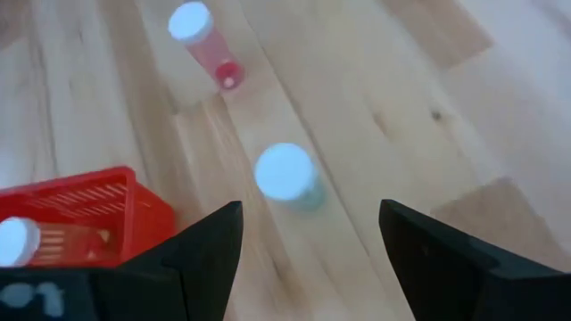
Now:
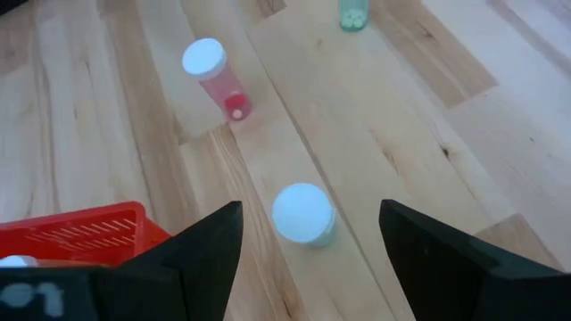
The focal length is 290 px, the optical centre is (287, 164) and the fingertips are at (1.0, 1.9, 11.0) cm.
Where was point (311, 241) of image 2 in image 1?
[299, 204]
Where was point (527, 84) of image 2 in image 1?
[525, 43]
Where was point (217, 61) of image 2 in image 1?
[203, 24]
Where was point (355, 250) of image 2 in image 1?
[342, 212]
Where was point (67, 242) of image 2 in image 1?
[64, 209]
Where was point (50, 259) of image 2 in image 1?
[50, 222]
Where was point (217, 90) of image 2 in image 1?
[205, 56]
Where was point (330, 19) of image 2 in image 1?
out of view
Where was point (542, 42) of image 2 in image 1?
out of view
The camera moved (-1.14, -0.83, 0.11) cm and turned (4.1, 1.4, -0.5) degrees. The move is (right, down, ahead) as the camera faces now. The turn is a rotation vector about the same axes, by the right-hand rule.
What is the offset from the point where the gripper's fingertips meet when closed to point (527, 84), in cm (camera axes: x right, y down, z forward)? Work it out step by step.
In image 1: (525, 43)
Lens distortion: small
With the camera's turn undone = (525, 43) rotated by (-4.1, -1.4, 0.5) degrees = (508, 71)
Disparity in x = 508 - 527 = -19 px
Pixels from centre = 508 - 287 = 221 px
Depth = (focal length * move right - pixels from centre * move ahead) / disparity = (290 * (-1.14) - 221 * 0.11) / (-19) = (-330.6 - 24.31) / (-19) = -354.91 / (-19) = 18.7 cm
Right of the camera ≈ 15.7 cm
Down from the camera ≈ -5.2 cm
From the fingertips = (right, down, depth) - fingertips = (15.7, -5.2, 18.7) - (1.0, 1.9, 11.0) = (14.7, -7.1, 7.7) cm
Would the fingertips close on that exact spot? no
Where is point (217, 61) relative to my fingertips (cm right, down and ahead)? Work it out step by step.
In image 1: (203, 24)
Lens distortion: small
With the camera's turn undone = (203, 24) rotated by (-4.1, -1.4, 0.5) degrees = (199, 47)
Disparity in x = 199 - 217 = -18 px
Pixels from centre = 199 - 287 = -88 px
Depth = (focal length * move right - pixels from centre * move ahead) / disparity = (290 * (-1.14) - (-88) * 0.11) / (-18) = (-330.6 - (-9.68)) / (-18) = -320.92 / (-18) = 17.8 cm
Right of the camera = (x - centre x) * depth / focal length = (217 - 287) * 17.8 / 290 = -4.3 cm
Down from the camera = (y - centre y) * depth / focal length = (61 - 164) * 17.8 / 290 = -6.3 cm
From the fingertips = (right, down, depth) - fingertips = (-4.3, -6.3, 17.8) - (1.0, 1.9, 11.0) = (-5.3, -8.2, 6.8) cm
Would the fingertips close on that exact spot? no
